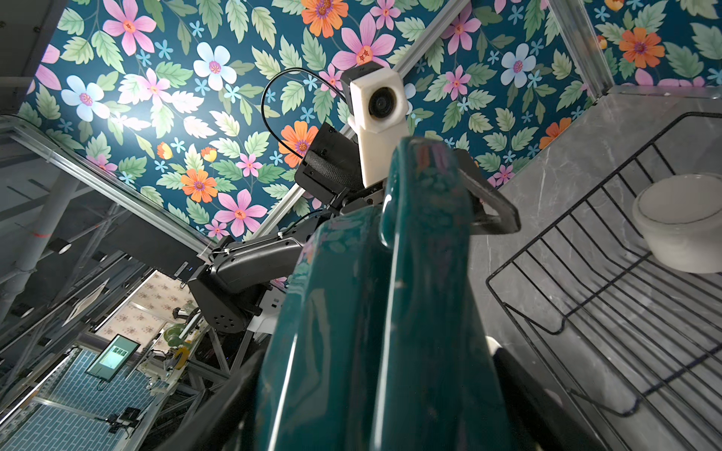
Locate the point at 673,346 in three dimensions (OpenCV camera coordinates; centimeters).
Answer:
(35.4, 14.1, 29.8)

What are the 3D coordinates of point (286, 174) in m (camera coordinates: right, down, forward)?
(-0.236, -0.117, 0.695)

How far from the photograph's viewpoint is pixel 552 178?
575 mm

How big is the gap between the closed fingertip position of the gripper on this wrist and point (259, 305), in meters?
0.395

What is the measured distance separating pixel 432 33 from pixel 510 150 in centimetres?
34.6

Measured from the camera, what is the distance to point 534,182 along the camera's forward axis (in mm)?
606

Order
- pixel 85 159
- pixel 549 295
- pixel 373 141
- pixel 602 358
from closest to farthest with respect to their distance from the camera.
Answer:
pixel 373 141
pixel 602 358
pixel 549 295
pixel 85 159

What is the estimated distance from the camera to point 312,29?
0.559 m

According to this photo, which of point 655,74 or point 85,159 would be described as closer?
point 655,74

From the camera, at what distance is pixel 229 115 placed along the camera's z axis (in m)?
0.622

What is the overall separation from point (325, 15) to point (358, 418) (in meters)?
0.676

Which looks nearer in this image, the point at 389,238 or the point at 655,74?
the point at 389,238

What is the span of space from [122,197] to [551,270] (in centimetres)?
101.0

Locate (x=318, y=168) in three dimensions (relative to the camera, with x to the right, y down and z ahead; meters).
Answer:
(-0.056, -0.049, 0.261)

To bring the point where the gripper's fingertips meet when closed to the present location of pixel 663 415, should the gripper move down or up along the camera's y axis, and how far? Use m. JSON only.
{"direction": "down", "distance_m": 0.146}

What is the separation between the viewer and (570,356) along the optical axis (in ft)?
1.198

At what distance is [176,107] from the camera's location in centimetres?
60.7

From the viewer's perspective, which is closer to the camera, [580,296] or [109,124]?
[580,296]

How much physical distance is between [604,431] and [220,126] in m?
0.864

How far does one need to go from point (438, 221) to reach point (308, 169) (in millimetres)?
217

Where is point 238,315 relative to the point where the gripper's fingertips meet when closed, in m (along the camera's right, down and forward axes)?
(-0.214, 0.091, 0.306)

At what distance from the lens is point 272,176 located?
2.280 ft

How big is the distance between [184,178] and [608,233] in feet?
3.111

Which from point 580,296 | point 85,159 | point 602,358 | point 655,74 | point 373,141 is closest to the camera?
point 373,141

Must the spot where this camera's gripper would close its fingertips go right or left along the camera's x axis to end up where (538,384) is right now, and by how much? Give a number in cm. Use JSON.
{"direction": "right", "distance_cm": 4.8}

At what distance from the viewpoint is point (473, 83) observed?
0.614 m

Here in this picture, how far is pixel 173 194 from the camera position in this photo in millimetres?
697
